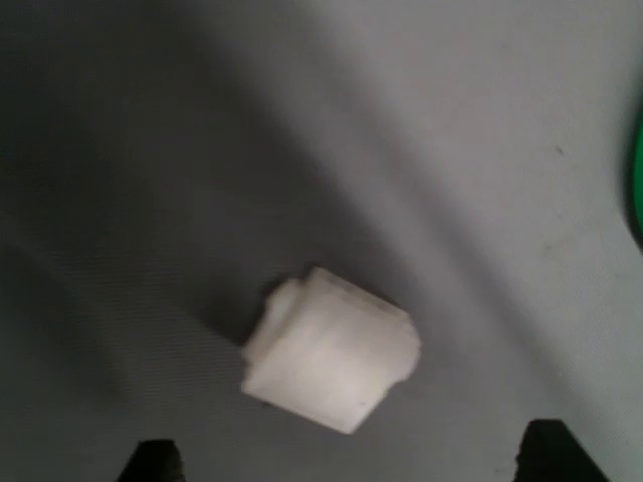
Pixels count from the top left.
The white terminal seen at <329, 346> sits 4.7 inches from the camera.
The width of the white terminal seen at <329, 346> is 1.2 inches.
